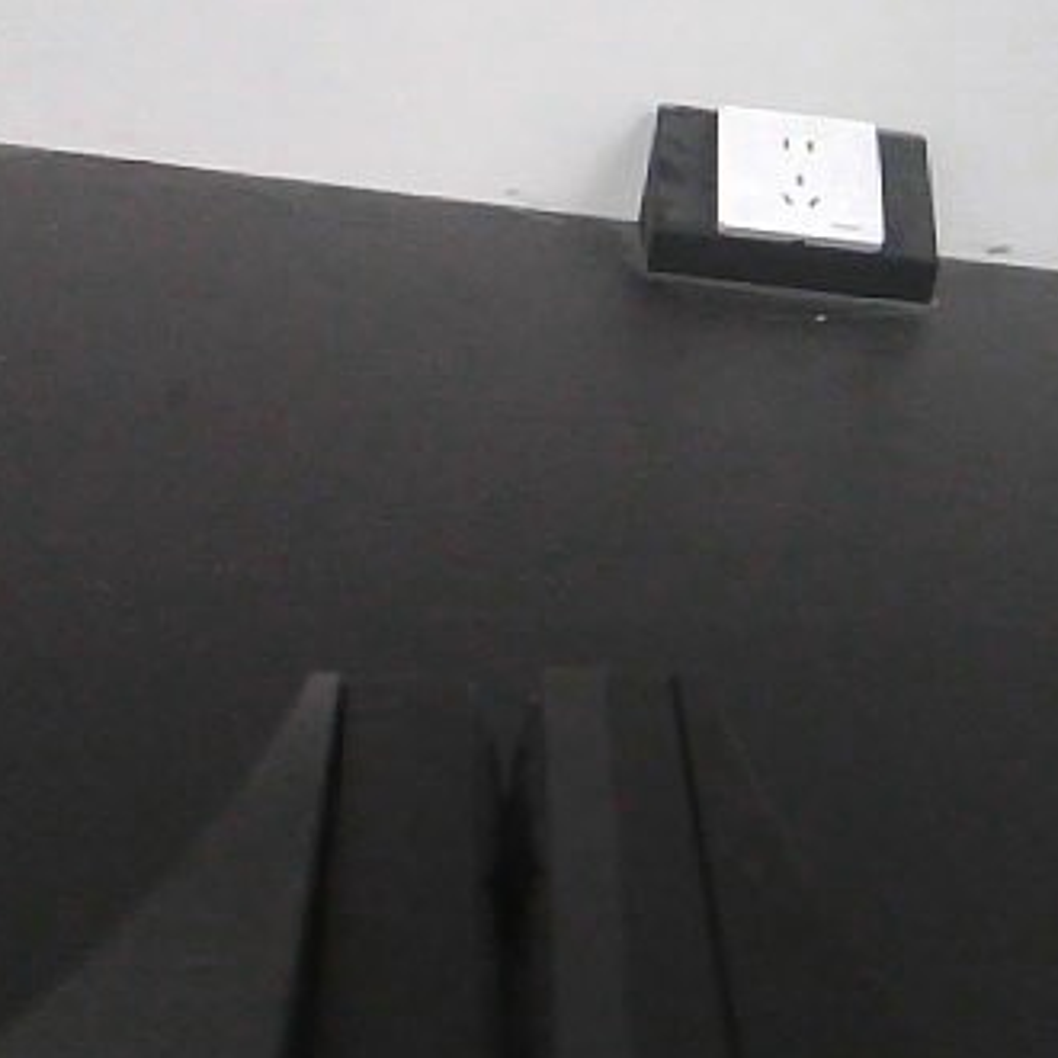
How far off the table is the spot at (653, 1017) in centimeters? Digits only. 19.0
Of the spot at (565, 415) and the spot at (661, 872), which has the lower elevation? spot at (565, 415)
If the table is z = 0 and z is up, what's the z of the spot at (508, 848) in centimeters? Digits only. 18.6
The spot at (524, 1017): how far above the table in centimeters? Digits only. 18.8
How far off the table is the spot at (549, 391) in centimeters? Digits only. 0.0
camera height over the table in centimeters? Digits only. 25.0
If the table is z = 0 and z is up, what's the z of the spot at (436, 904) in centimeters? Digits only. 18.7
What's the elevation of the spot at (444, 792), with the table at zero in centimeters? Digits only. 18.6
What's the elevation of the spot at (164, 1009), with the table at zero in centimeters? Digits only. 19.0
